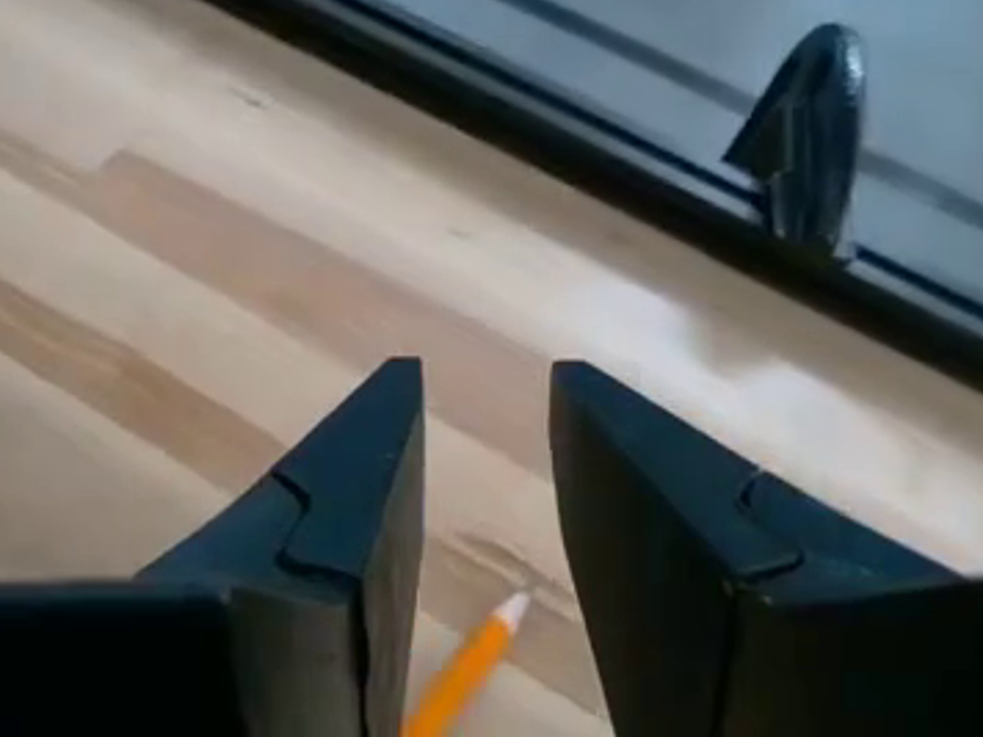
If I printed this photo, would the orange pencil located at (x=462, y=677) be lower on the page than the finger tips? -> yes
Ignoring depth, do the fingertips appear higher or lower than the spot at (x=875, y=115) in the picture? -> lower
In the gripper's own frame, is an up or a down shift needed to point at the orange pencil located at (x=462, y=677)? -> down
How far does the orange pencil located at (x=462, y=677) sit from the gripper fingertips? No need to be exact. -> 12 cm
